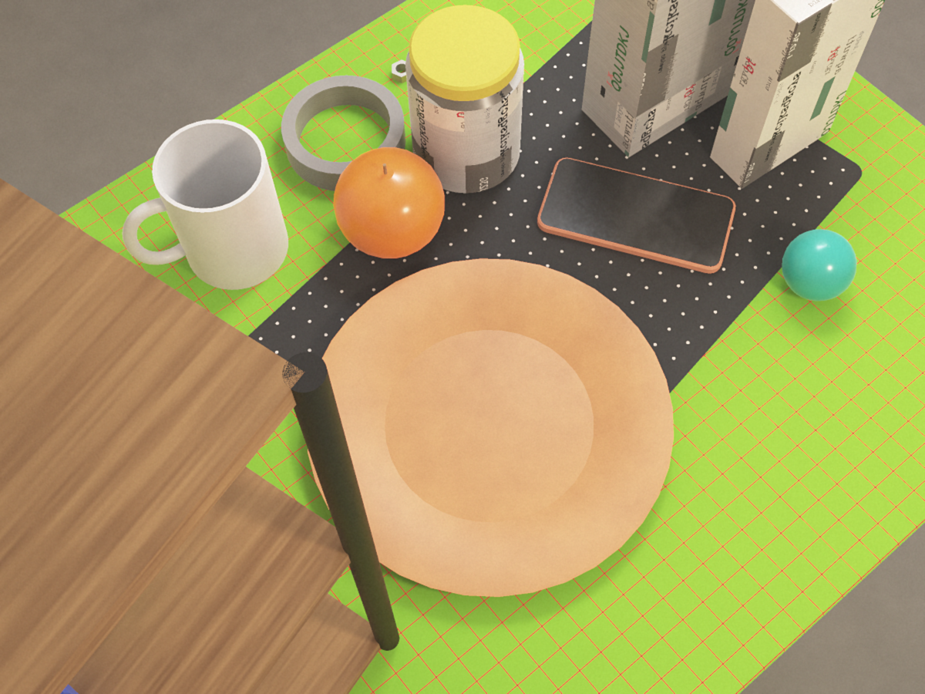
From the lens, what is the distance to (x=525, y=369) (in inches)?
33.30

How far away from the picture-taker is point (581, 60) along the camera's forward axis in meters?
0.983

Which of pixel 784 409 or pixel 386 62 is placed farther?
pixel 386 62

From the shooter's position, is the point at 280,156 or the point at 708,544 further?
the point at 280,156

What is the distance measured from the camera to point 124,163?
1.831 meters

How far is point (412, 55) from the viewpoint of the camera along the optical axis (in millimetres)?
824

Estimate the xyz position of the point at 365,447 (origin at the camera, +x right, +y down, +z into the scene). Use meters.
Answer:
(-0.068, 0.071, 0.815)

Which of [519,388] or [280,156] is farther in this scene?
[280,156]

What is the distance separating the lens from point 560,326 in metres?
0.856

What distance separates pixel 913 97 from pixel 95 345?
5.687 feet

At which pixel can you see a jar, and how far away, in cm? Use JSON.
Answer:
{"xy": [465, 96], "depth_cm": 81.7}

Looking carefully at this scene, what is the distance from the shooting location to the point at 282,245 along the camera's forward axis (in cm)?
88.5

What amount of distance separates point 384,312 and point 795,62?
0.338m

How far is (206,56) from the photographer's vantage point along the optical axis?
6.325ft

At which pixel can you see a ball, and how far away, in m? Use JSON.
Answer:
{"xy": [819, 264], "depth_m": 0.831}

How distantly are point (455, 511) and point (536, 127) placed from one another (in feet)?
1.106

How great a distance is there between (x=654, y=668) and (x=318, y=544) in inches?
11.15

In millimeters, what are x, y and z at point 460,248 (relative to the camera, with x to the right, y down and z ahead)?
(-1, -76, 899)

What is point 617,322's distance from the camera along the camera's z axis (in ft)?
2.790
